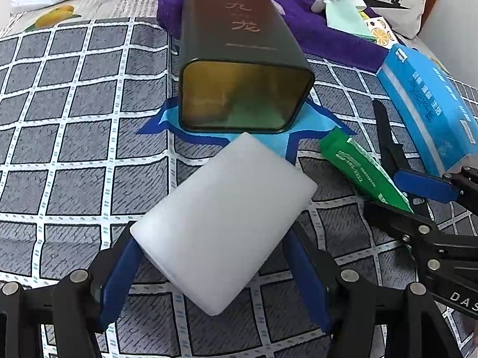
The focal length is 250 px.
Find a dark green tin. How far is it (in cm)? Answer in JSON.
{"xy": [242, 56], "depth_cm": 12.9}
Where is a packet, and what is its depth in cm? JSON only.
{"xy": [361, 167], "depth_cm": 15.0}
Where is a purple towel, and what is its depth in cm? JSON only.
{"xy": [330, 33], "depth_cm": 22.4}
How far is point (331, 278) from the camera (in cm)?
7.3
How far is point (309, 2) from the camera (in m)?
0.338
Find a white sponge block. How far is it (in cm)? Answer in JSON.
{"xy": [225, 216], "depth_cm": 10.4}
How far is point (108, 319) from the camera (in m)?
0.065
